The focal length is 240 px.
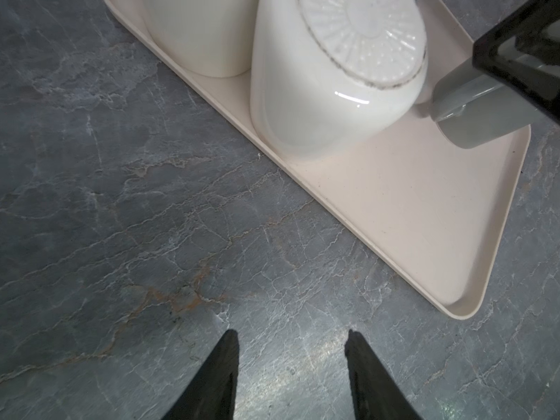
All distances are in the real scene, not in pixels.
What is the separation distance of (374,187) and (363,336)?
113 mm

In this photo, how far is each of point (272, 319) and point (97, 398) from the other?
0.099 m

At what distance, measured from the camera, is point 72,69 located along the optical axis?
5.75 inches

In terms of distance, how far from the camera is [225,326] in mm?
152

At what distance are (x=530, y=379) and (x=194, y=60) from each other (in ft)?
1.354

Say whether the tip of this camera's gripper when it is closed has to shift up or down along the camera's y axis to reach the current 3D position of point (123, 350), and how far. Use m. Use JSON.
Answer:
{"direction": "down", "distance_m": 0.023}

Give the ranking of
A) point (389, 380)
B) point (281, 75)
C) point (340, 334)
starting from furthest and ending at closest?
point (340, 334), point (281, 75), point (389, 380)

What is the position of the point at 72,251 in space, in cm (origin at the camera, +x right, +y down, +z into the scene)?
(-11.3, 2.1, 13.5)

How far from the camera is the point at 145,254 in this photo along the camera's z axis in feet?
0.474

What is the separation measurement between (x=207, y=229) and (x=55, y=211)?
0.079 metres

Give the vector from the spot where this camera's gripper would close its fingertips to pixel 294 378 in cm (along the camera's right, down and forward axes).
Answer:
(0.5, 5.8, 6.5)

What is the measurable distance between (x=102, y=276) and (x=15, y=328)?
4.0 cm

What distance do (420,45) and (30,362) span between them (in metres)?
0.241

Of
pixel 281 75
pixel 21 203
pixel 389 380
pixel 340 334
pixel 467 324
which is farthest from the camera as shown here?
pixel 467 324

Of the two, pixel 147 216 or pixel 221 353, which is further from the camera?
pixel 147 216

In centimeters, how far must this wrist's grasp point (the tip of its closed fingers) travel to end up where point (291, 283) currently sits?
7.3

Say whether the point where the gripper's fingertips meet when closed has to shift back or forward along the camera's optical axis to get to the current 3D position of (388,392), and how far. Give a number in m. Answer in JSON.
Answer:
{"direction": "back", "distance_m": 0.032}

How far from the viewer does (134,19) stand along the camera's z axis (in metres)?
0.157

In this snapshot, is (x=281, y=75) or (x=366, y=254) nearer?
(x=281, y=75)

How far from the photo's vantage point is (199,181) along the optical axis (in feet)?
0.523

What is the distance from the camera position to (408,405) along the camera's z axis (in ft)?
0.195

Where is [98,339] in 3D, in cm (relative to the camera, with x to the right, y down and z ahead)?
(-9.8, 6.6, 13.3)

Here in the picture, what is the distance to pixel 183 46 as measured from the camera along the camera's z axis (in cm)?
14.5

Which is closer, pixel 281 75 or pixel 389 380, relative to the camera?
pixel 389 380

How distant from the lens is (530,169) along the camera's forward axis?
28.3 cm

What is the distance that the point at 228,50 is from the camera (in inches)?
5.62

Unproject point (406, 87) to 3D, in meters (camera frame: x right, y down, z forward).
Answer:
(0.059, -0.053, 0.106)
